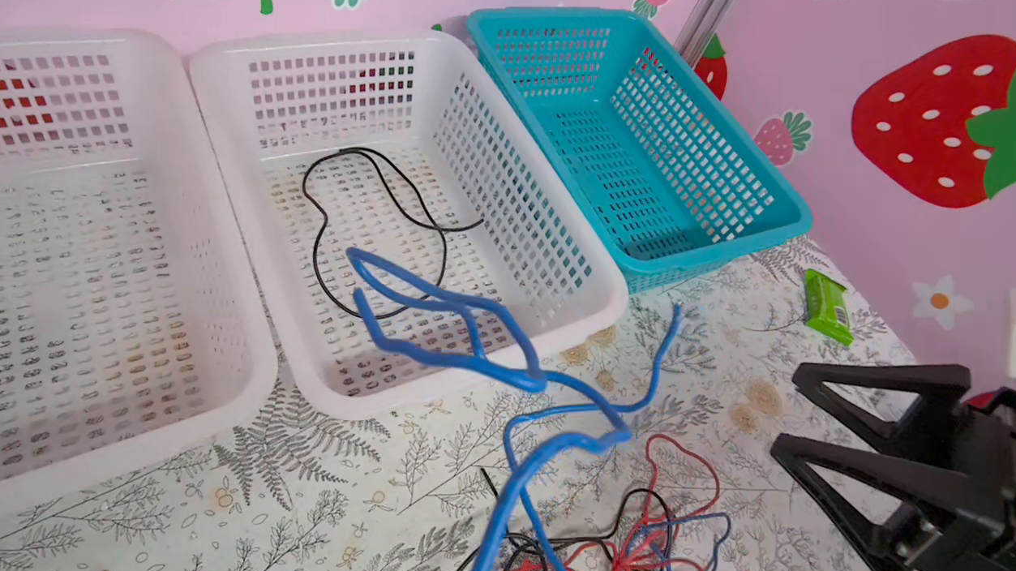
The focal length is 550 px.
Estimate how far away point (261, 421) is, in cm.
41.1
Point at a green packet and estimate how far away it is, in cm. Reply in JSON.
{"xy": [825, 292], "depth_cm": 62.1}
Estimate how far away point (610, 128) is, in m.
0.708
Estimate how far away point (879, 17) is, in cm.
63.2
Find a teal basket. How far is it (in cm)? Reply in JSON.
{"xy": [684, 197], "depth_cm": 65.9}
